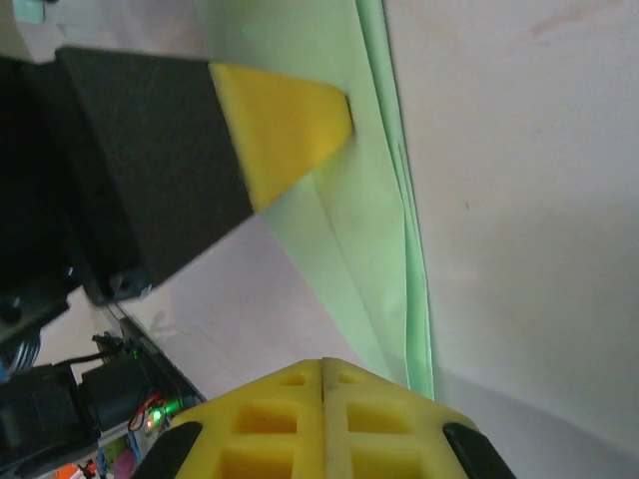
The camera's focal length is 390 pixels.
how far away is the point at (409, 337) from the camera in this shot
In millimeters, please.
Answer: 119 millimeters
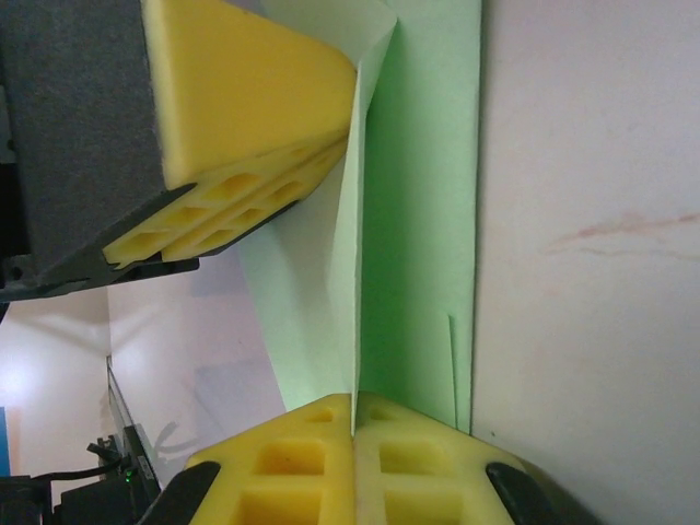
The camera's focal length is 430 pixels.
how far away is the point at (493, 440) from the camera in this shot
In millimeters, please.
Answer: 74 millimeters
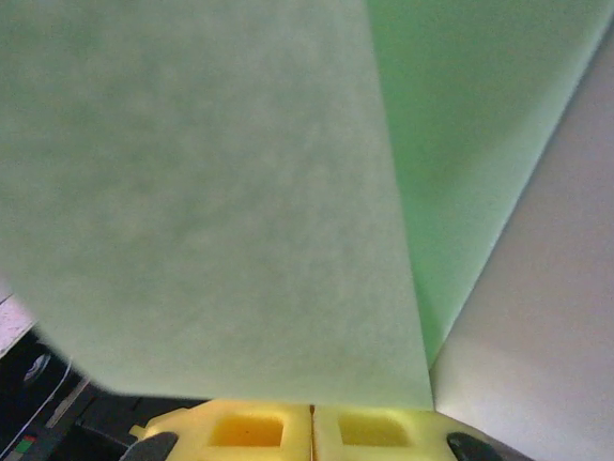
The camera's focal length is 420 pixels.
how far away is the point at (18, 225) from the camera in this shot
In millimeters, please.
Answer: 51 millimeters
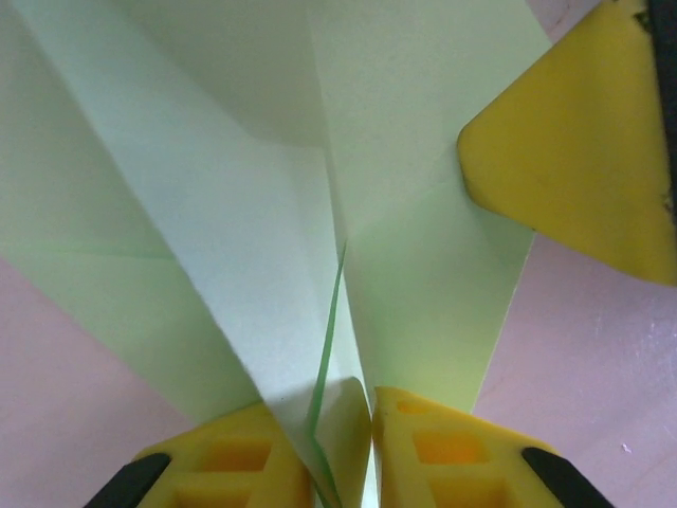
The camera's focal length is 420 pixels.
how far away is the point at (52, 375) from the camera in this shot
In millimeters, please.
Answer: 85 millimeters
